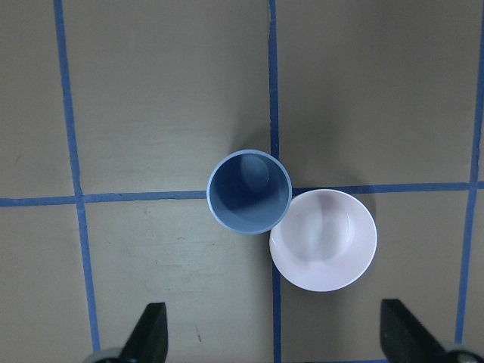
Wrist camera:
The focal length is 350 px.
1. If I wanted my jaws lined up with the cup at pixel (249, 189), how far would I slide sideways?
Left: 0.6 centimetres.
2. In this wrist-cam shot, should you move up or down to point straight at the cup at pixel (249, 189)?
Up.
3. How much approach distance remains between the fingertips and the cup at pixel (249, 189)?
Approximately 23.8 centimetres.
